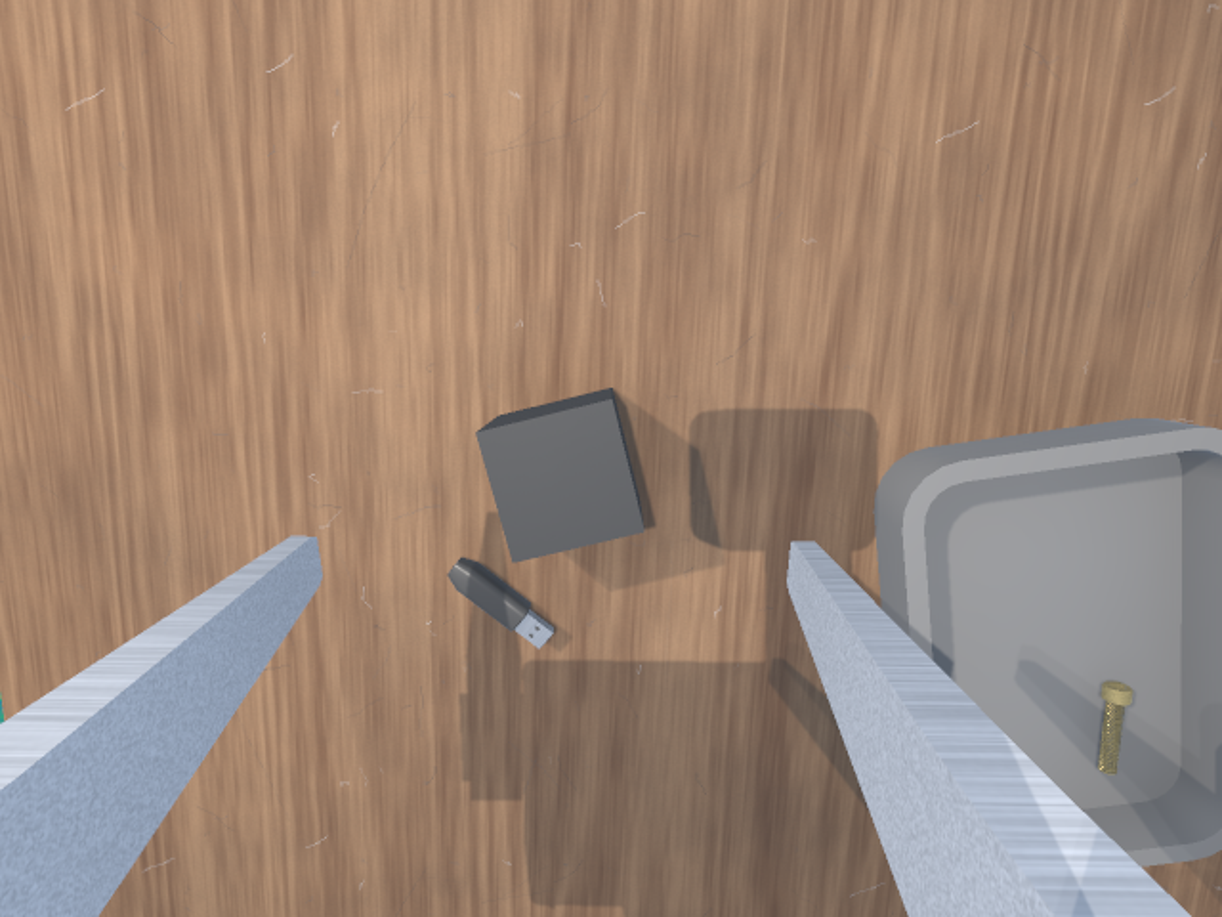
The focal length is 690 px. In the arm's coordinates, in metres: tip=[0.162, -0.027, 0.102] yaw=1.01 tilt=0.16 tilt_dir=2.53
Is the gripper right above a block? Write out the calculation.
Block: pixel (562, 476)
Spot straight below the gripper: (581, 452)
Error right in the image ≈ -0.005 m
Error up in the image ≈ -0.007 m
Image right, in the arm's axes = (cos(yaw), sin(yaw)) = (cos(1.01), sin(1.01)) = (0.532, 0.847)
Image up, in the arm's axes = (-sin(yaw), cos(yaw)) = (-0.847, 0.532)
Move = error right × image right + error up × image up = -0.005 × (0.532, 0.847) + (-0.007) × (-0.847, 0.532) = (0.003, -0.008) m
Target = tip + move = (0.162, -0.027) + (0.003, -0.008) = (0.165, -0.035) m
Distance to move = √(0.003² + (-0.008)²) = 0.009 m
Lined up (within 0.02 m)? 0.009 < 0.02, so yes
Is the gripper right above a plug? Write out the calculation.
Plug: pixel (499, 600)
Spot straight below the gripper: (581, 452)
Error right in the image ≈ -0.031 m
Error up in the image ≈ -0.058 m
Image right, in the arm's axes = (cos(yaw), sin(yaw)) = (cos(1.01), sin(1.01)) = (0.532, 0.847)
Image up, in the arm's axes = (-sin(yaw), cos(yaw)) = (-0.847, 0.532)
Move = error right × image right + error up × image up = -0.031 × (0.532, 0.847) + (-0.058) × (-0.847, 0.532) = (0.033, -0.057) m
Target = tip + move = (0.162, -0.027) + (0.033, -0.057) = (0.195, -0.084) m
Distance to move = √(0.033² + (-0.057)²) = 0.066 m
Lined up (within 0.02 m)? 0.066 ≥ 0.02, so no
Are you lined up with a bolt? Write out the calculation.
Bolt: pixel (1112, 725)
Spot straight below the gripper: (581, 452)
Error right in the image ≈ 0.194 m
Error up in the image ≈ -0.106 m
Image right, in the arm's axes = (cos(yaw), sin(yaw)) = (cos(1.01), sin(1.01)) = (0.532, 0.847)
Image up, in the arm's axes = (-sin(yaw), cos(yaw)) = (-0.847, 0.532)
Move = error right × image right + error up × image up = 0.194 × (0.532, 0.847) + (-0.106) × (-0.847, 0.532) = (0.193, 0.108) m
Target = tip + move = (0.162, -0.027) + (0.193, 0.108) = (0.355, 0.081) m
Distance to move = √(0.193² + 0.108²) = 0.221 m
Lined up (within 0.02 m)? 0.221 ≥ 0.02, so no
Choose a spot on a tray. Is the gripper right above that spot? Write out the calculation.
Tray: pixel (1077, 608)
Spot straight below the gripper: (581, 452)
Error right in the image ≈ 0.181 m
Error up in the image ≈ -0.064 m
Image right, in the arm's axes = (cos(yaw), sin(yaw)) = (cos(1.01), sin(1.01)) = (0.532, 0.847)
Image up, in the arm's axes = (-sin(yaw), cos(yaw)) = (-0.847, 0.532)
Move = error right × image right + error up × image up = 0.181 × (0.532, 0.847) + (-0.064) × (-0.847, 0.532) = (0.150, 0.119) m
Target = tip + move = (0.162, -0.027) + (0.150, 0.119) = (0.312, 0.092) m
Distance to move = √(0.150² + 0.119²) = 0.191 m
Lined up (within 0.02 m)? 0.191 ≥ 0.02, so no
